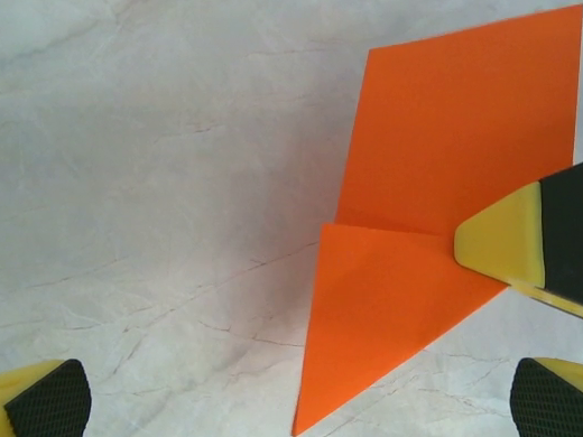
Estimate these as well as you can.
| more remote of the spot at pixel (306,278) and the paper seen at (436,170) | The spot at pixel (306,278) |
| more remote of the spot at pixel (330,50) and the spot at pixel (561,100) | The spot at pixel (330,50) |
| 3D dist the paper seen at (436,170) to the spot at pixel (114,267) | 15.3 cm |
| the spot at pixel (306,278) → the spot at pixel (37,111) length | 16.1 cm |
